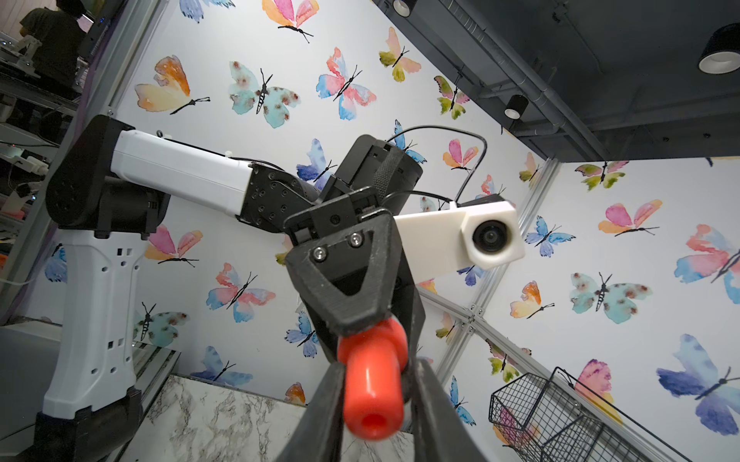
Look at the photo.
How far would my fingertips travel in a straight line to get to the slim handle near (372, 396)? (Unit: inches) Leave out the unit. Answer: 1.0
